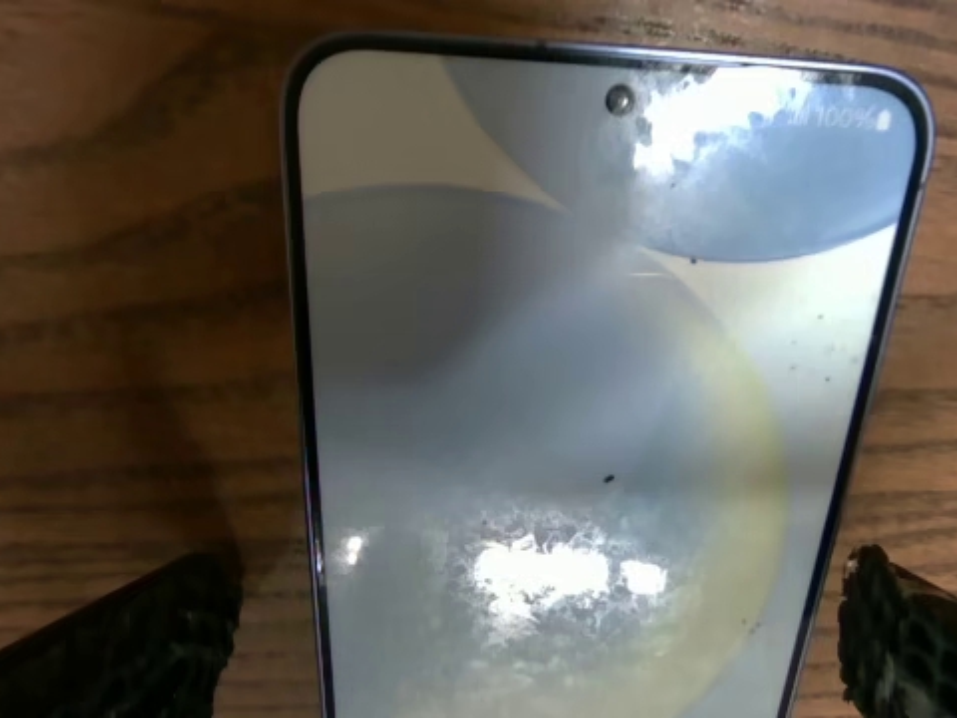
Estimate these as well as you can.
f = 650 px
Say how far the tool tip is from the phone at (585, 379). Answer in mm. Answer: 34
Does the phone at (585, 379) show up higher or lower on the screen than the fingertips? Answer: higher
